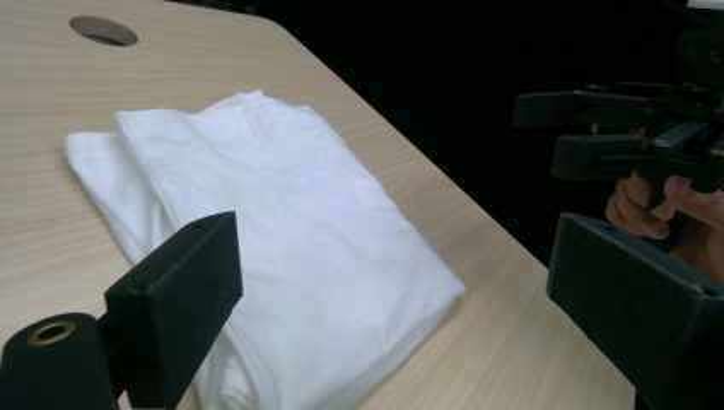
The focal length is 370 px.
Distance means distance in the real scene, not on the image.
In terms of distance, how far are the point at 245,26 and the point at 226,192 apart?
33.9cm

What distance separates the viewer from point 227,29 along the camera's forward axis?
17.46 inches

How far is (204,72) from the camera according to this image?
35.2cm

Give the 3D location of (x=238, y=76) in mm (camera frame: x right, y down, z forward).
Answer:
(-126, -132, 376)

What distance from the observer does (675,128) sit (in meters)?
0.20

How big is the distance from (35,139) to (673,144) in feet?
1.16

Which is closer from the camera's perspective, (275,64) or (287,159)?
(287,159)

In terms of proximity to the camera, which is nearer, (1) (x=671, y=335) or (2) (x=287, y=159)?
(1) (x=671, y=335)

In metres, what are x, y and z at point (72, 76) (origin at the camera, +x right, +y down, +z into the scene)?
(-0.212, -0.095, 0.269)

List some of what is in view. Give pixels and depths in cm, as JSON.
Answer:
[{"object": "cloth", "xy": [274, 231], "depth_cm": 22.8}]

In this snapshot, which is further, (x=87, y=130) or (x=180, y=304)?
(x=87, y=130)

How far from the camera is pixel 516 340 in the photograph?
0.28 m

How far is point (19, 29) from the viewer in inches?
10.98

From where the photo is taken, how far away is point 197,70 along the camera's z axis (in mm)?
350

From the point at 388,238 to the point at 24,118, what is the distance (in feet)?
0.80

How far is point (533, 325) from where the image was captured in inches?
12.02

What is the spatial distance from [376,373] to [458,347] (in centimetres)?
7.9

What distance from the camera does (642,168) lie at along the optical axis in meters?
0.19
